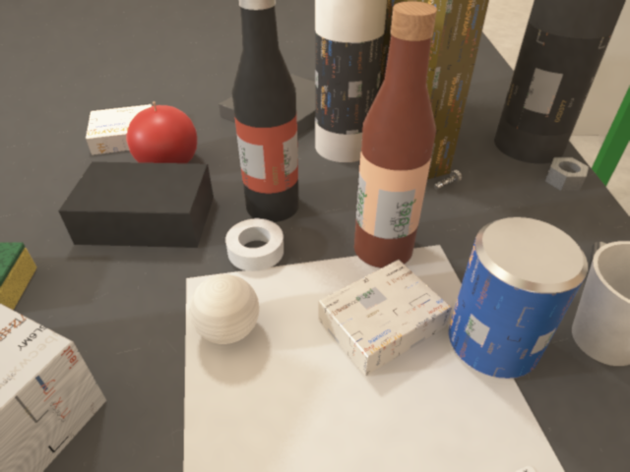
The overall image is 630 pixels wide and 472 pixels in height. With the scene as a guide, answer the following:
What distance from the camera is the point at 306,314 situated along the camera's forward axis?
428 mm

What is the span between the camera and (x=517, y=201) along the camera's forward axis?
0.550 metres

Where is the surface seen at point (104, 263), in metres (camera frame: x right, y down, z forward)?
(-0.208, 0.027, 0.476)

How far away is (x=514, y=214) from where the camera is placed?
0.531 m

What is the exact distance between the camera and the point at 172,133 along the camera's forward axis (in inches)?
21.45

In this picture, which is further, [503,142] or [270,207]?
[503,142]

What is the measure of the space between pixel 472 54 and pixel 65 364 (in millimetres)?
453

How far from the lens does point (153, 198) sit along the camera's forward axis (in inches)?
18.83

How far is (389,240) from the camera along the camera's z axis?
0.444 meters

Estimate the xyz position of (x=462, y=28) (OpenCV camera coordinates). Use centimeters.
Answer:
(14.1, -20.0, 46.2)

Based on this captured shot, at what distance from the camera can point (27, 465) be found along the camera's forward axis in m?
0.313

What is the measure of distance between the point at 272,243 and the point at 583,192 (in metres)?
0.371

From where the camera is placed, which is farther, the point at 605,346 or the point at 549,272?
the point at 605,346

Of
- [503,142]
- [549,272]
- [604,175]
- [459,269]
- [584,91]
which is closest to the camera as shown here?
[549,272]

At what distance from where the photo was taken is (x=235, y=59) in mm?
848

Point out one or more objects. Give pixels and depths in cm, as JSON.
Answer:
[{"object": "bottle", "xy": [266, 117], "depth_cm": 43.7}, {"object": "box", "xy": [139, 205], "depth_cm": 47.0}, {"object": "can", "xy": [514, 295], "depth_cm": 31.6}]

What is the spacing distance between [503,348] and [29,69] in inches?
33.84

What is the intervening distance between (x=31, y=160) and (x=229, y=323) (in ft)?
1.358
